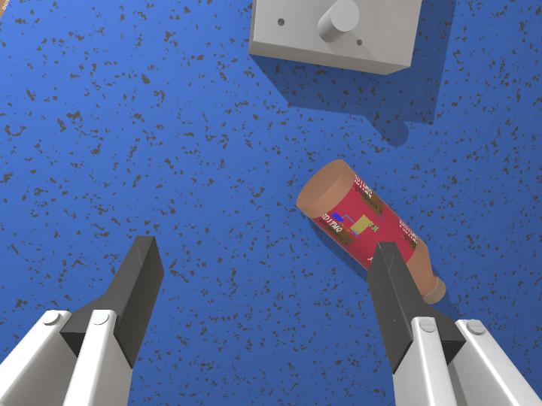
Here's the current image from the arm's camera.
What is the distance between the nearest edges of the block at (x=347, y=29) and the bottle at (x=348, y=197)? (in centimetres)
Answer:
~8.4 centimetres
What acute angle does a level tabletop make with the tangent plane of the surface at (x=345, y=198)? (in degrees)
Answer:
~6 deg
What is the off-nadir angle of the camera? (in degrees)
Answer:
~15 deg
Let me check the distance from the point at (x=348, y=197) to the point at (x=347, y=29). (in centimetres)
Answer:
~12.7 centimetres
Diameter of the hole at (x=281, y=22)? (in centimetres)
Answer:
~0.6 centimetres
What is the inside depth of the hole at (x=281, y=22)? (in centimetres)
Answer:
~0.8 centimetres
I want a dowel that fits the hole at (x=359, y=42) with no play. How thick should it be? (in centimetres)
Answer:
~0.5 centimetres
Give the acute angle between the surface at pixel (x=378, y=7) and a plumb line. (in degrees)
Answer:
~90 deg
